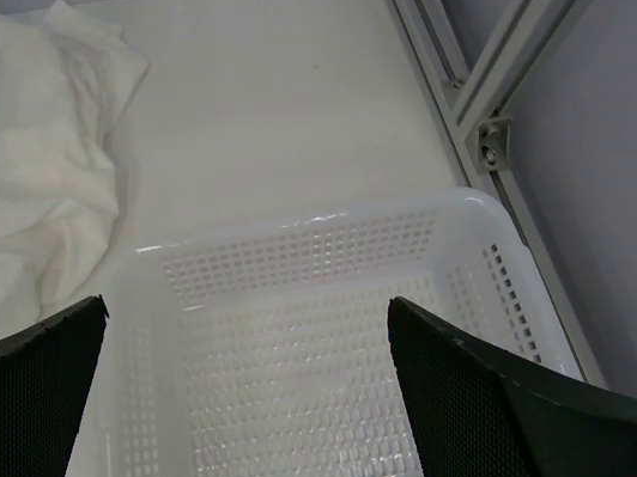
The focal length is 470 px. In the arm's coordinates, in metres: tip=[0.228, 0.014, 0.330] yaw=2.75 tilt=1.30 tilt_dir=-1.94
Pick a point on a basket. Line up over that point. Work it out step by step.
Basket: at (249, 402)
Spot straight below the gripper: (268, 399)
Error right in the picture ≈ -0.018 m
Error up in the picture ≈ -0.002 m
Picture right, in the arm's axes = (cos(yaw), sin(yaw)) = (cos(2.75), sin(2.75)) = (-0.924, 0.382)
Picture up, in the arm's axes = (-sin(yaw), cos(yaw)) = (-0.382, -0.924)
Move = error right × picture right + error up × picture up = -0.018 × (-0.924, 0.382) + (-0.002) × (-0.382, -0.924) = (0.017, -0.005) m
Goal = tip + move = (0.228, 0.014) + (0.017, -0.005) = (0.245, 0.009) m
Length of the move = √(0.017² + (-0.005)²) = 0.018 m
Lined up already (within 0.02 m)? 0.018 < 0.02, so yes
